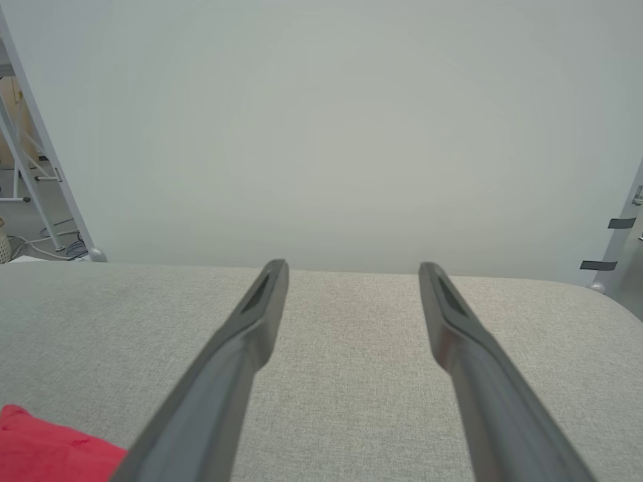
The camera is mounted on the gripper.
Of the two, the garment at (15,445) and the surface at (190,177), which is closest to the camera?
The garment at (15,445).
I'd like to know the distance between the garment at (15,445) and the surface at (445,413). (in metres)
About 0.338 m.
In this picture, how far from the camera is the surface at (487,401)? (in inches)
About 2.5 in.
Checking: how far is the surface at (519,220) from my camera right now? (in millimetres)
About 616 mm.
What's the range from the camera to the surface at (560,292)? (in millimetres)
About 448 mm.
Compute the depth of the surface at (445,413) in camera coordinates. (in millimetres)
About 280 mm.
